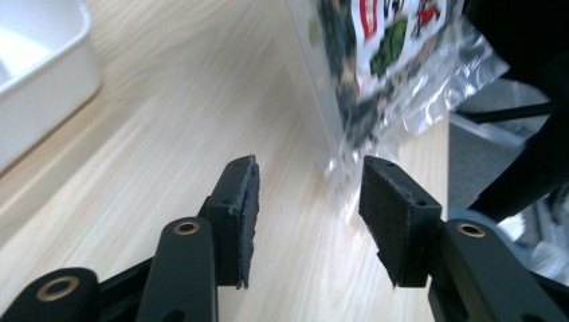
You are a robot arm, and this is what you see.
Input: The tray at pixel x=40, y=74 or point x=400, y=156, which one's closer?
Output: The tray at pixel x=40, y=74
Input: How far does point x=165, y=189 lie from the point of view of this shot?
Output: 18.0 centimetres
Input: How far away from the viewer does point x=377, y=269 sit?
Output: 18.4 centimetres
